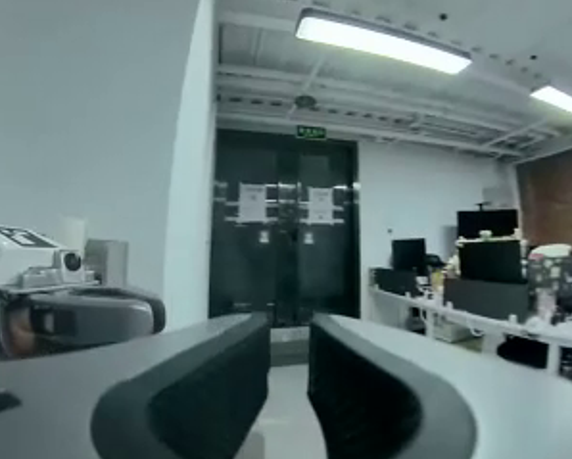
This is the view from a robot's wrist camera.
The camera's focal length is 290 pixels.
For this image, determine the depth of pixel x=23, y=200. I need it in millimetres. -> 600 millimetres
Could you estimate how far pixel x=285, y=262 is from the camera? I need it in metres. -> 3.610 metres
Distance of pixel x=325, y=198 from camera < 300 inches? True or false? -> true
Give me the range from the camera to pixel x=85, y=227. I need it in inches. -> 25.1 inches
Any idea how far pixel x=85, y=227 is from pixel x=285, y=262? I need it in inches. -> 119.5 inches
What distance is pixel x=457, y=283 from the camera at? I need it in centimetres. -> 212.7 centimetres
